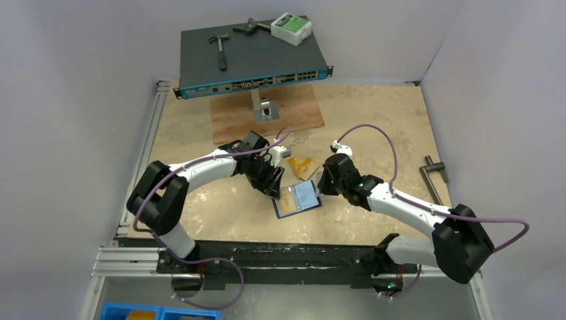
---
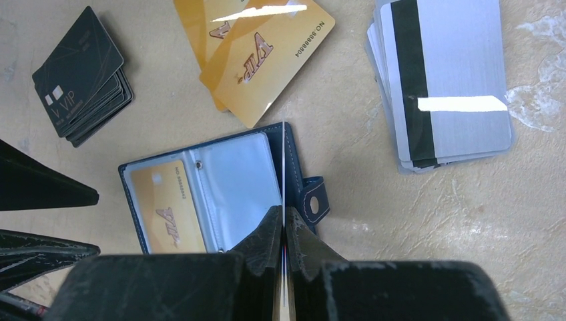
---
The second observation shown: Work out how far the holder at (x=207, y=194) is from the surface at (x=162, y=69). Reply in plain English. About 4.0 inches, straight-line.
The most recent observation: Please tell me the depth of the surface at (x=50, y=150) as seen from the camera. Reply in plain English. The surface at (x=50, y=150) sits about 10.9 inches away.
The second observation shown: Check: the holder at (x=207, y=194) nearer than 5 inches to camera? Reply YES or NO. NO
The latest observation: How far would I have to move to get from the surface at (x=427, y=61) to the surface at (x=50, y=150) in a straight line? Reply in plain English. Around 13.0 inches, point to point.
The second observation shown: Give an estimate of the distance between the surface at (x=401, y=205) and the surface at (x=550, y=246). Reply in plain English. Around 3.2 inches, point to point.
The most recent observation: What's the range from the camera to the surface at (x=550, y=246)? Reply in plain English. That's 6.3 inches.
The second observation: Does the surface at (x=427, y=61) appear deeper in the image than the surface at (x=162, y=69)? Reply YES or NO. NO
